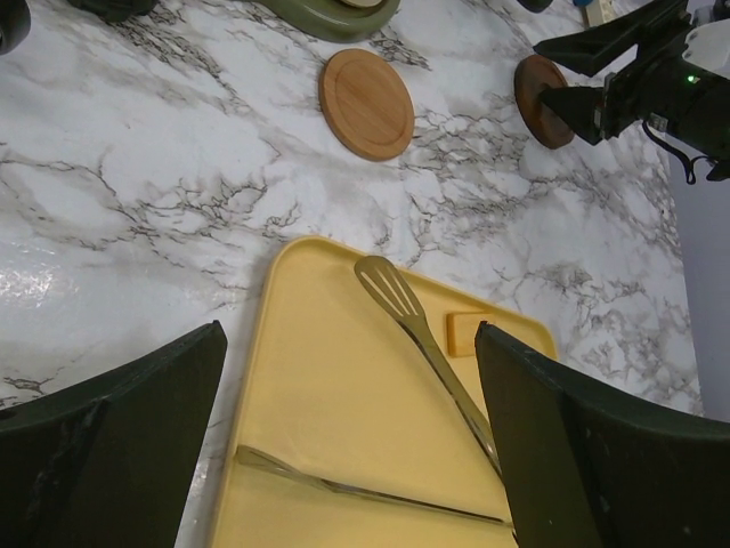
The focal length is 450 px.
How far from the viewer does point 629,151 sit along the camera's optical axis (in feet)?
2.138

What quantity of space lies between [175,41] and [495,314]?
32.2cm

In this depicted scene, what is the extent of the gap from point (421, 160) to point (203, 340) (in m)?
0.297

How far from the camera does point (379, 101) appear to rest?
0.357m

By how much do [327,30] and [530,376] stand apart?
320 millimetres

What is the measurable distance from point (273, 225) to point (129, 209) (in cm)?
8.5

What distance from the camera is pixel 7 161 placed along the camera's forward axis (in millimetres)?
214

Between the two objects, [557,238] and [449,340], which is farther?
[557,238]

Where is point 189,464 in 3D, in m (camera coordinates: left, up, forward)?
(0.049, -0.050, 0.121)

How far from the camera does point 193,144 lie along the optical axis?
0.269 metres

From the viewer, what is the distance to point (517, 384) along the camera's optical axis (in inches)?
4.31

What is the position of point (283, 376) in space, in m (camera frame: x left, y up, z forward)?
(0.053, -0.060, 0.279)

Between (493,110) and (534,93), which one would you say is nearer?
(493,110)

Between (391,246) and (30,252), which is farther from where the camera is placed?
(391,246)

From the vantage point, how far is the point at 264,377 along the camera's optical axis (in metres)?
0.272

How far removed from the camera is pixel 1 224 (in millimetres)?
209

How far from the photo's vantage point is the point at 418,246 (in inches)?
14.49

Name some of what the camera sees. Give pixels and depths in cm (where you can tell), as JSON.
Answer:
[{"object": "orange biscuit", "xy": [468, 331]}, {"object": "yellow tray", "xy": [319, 377], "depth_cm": 29.4}]
